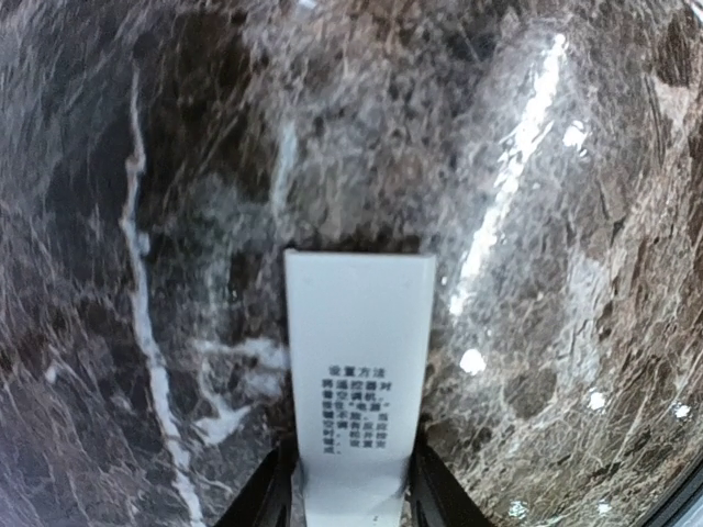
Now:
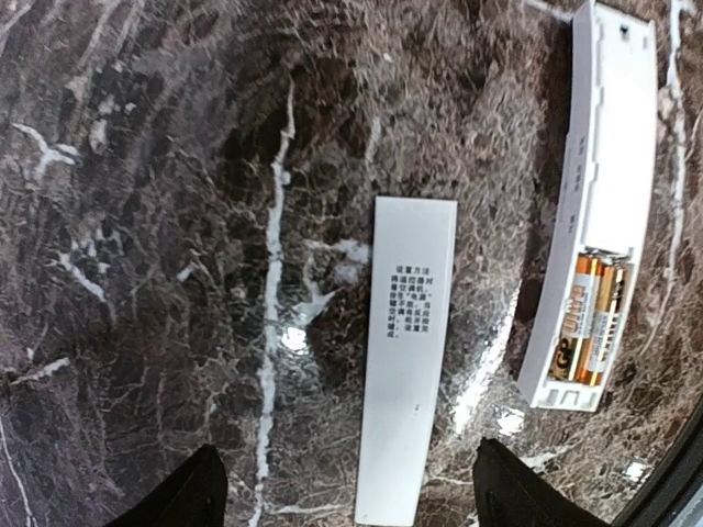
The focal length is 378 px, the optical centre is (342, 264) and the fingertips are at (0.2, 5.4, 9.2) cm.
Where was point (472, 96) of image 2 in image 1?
[472, 73]
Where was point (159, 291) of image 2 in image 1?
[31, 390]
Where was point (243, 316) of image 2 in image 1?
[135, 429]
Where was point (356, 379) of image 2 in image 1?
[298, 494]
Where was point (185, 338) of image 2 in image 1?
[78, 444]
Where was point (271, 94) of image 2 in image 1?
[105, 95]
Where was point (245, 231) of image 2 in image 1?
[105, 324]
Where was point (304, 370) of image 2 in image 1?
[229, 485]
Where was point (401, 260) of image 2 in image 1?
[337, 358]
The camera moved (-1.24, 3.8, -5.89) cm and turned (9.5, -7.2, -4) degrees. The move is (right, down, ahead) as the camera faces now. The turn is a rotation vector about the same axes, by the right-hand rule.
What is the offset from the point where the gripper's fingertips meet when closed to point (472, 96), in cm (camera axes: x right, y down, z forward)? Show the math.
Match in image 1: (472, 73)
Lens distortion: too large to triangulate
Depth ≈ 12.4 cm
Right of the camera ≈ 4.8 cm
Down from the camera ≈ -6.2 cm
Offset = (right, down, depth) − fingertips = (4.8, -6.2, 12.4) − (0.2, 5.4, 9.2) = (4.6, -11.6, 3.2) cm
Between the fingers? no
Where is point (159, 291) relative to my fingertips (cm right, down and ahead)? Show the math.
Match in image 1: (31, 390)
Lens distortion: too large to triangulate
Depth ≈ 15.3 cm
Right of the camera ≈ -8.1 cm
Down from the camera ≈ 1.2 cm
Offset = (right, down, depth) − fingertips = (-8.1, 1.2, 15.3) − (0.2, 5.4, 9.2) = (-8.3, -4.2, 6.1) cm
Between the fingers? no
